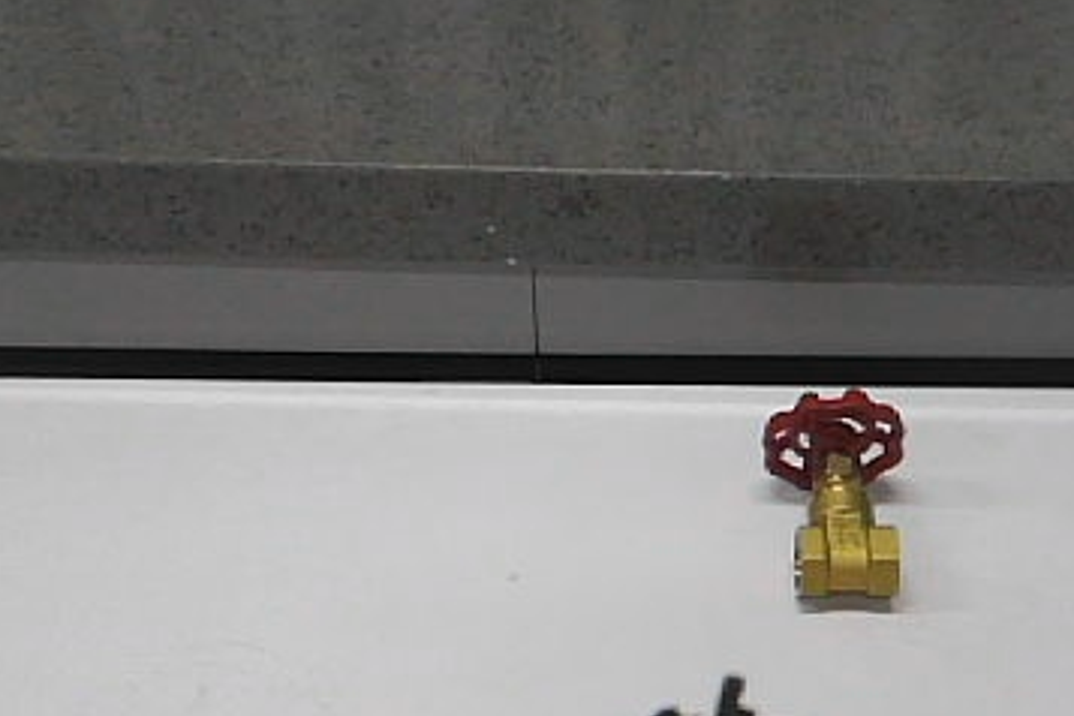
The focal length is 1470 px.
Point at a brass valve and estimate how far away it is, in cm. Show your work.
Position in the image: (828, 446)
Opposite edges: (833, 398), (833, 594)
Apparent size = 594 − 398 = 196 px
Actual size ≈ 7.2 cm
Distance from the camera = focal length × actual size ÷ apparent size = 1470 × 7.2 ÷ 196 = 54.0 cm
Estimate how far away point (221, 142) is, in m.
0.549
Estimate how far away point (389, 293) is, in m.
0.583
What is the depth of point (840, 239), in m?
0.557
